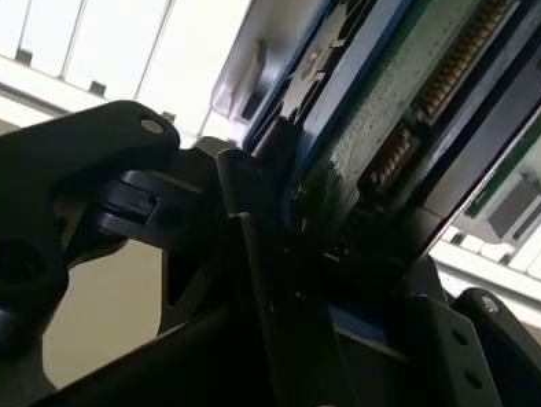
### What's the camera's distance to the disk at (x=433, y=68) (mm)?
96 millimetres

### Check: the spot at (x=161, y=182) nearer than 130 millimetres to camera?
yes

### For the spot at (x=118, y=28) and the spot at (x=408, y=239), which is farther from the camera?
the spot at (x=118, y=28)

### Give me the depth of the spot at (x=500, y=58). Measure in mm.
90 millimetres

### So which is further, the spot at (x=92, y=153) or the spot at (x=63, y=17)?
the spot at (x=63, y=17)

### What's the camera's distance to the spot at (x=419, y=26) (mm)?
105 millimetres

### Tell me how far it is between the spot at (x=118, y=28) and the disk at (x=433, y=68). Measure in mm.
226 millimetres

